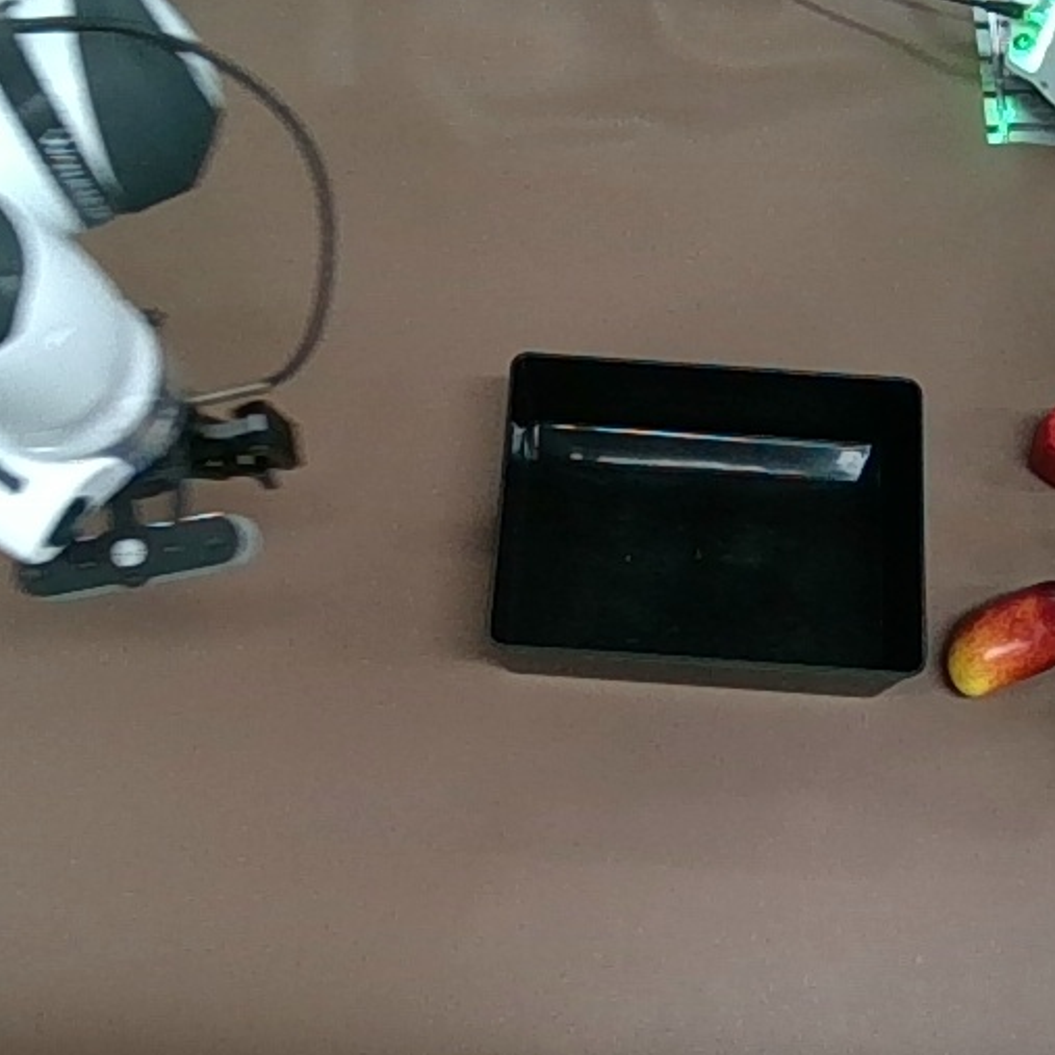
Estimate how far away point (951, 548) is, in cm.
112.0
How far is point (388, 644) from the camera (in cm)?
109.9
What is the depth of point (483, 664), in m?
1.096
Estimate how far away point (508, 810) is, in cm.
105.6
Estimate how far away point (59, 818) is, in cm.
104.9
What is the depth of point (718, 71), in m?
1.263
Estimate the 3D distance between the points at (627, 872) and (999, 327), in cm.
57.9
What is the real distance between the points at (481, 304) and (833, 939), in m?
0.608
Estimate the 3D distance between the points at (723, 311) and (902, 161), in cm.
23.1
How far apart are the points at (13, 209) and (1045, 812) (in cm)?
85.5
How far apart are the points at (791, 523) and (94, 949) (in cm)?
64.4
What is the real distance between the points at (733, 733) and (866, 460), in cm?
26.3
